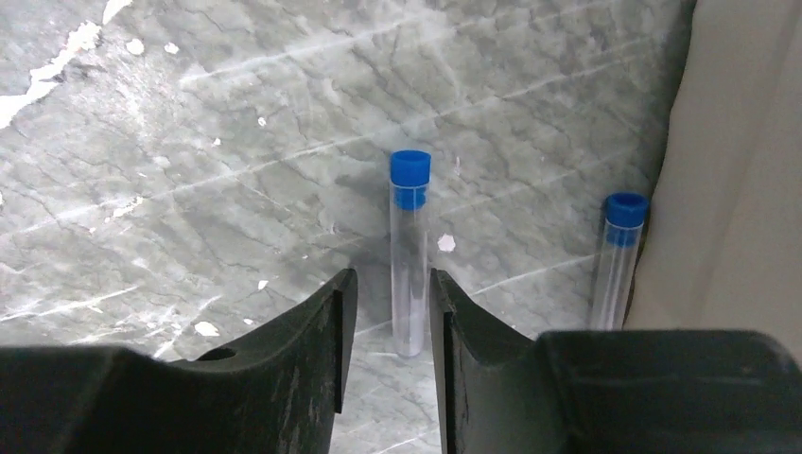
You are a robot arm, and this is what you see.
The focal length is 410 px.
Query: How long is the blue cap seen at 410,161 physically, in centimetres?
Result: 2.0 centimetres
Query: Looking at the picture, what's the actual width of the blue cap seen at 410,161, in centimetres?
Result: 1.2 centimetres
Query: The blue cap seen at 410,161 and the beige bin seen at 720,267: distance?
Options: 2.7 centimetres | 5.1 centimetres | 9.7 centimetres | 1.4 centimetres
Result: 9.7 centimetres
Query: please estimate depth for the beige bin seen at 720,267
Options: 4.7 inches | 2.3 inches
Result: 4.7 inches
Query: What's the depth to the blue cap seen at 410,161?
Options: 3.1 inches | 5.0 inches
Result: 5.0 inches
